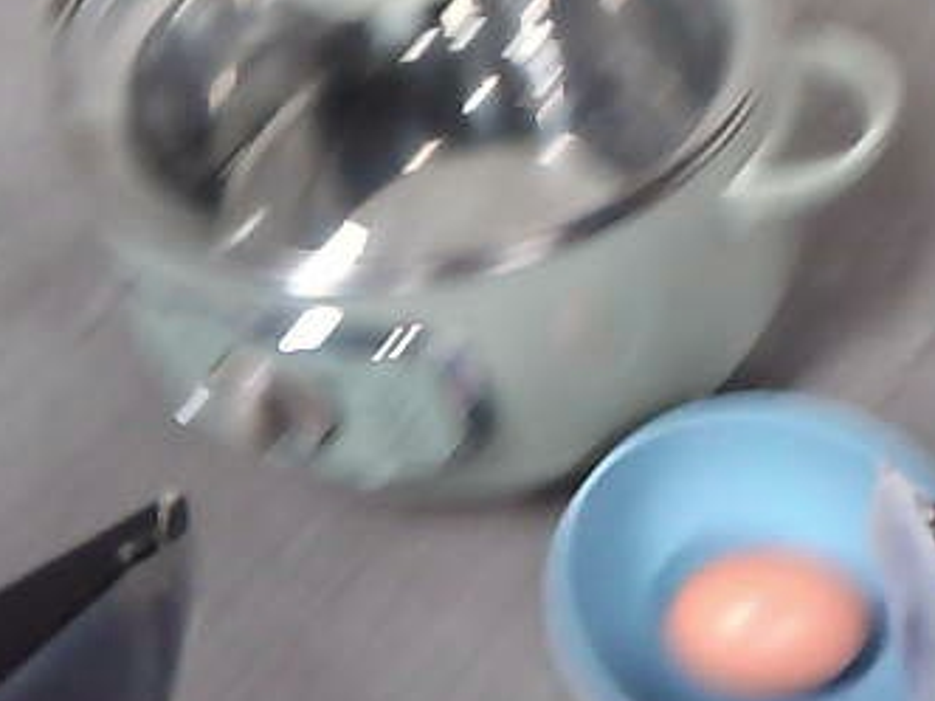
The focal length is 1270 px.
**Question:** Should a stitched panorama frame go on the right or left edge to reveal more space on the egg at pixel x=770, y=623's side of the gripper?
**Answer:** right

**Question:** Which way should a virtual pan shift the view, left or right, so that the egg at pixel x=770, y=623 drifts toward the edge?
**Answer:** left

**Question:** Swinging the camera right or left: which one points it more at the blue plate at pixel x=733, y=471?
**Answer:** right

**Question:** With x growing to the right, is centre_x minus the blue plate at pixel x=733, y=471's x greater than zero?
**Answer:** no

